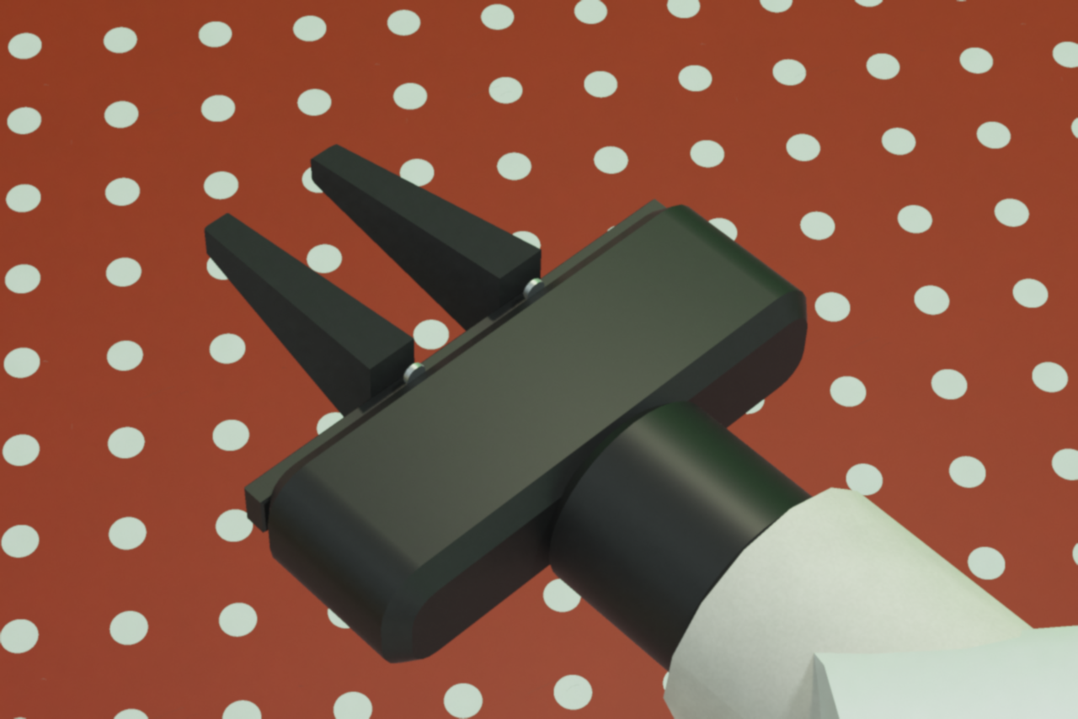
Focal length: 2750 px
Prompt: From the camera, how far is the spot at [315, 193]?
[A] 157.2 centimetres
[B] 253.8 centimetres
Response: A

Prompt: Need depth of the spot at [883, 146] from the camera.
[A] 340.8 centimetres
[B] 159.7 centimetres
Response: B

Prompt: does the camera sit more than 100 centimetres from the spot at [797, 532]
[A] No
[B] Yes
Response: A

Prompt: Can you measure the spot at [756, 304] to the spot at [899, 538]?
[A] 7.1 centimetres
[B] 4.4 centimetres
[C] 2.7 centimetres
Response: A

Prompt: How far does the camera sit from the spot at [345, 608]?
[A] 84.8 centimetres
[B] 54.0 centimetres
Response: B

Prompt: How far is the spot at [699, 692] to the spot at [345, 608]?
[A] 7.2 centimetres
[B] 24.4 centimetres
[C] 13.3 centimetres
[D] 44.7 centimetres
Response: A

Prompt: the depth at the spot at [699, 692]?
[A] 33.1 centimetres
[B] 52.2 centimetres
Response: B

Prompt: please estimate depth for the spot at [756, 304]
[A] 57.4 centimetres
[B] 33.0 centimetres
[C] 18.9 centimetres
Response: A

